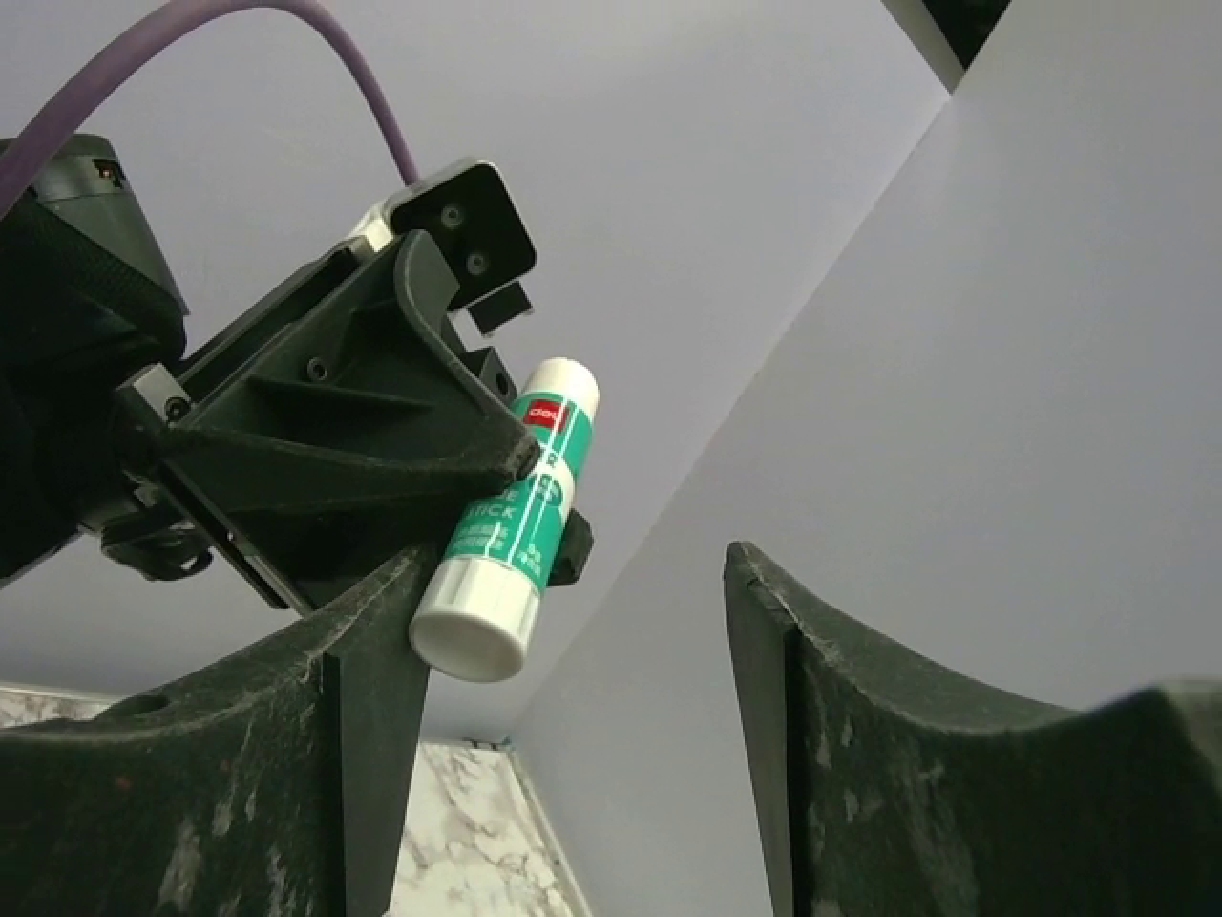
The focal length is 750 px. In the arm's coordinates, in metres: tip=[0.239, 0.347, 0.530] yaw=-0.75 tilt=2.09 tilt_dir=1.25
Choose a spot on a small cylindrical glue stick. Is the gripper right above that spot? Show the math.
Small cylindrical glue stick: at (472, 625)
Going straight down, the gripper lands at: (587, 562)
Gap right in the picture ≈ -0.014 m
Gap up in the picture ≈ -0.033 m
Picture right, in the arm's axes = (cos(yaw), sin(yaw)) = (cos(-0.75), sin(-0.75)) = (0.732, -0.682)
Picture up, in the arm's axes = (-sin(yaw), cos(yaw)) = (0.682, 0.732)
Move = gap right × picture right + gap up × picture up = -0.014 × (0.732, -0.682) + (-0.033) × (0.682, 0.732) = (-0.033, -0.015) m
Target = tip + move = (0.239, 0.347) + (-0.033, -0.015) = (0.206, 0.332) m
Length of the move = √((-0.033)² + (-0.015)²) = 0.036 m
Lined up (within 0.02 m)? 0.036 ≥ 0.02, so no
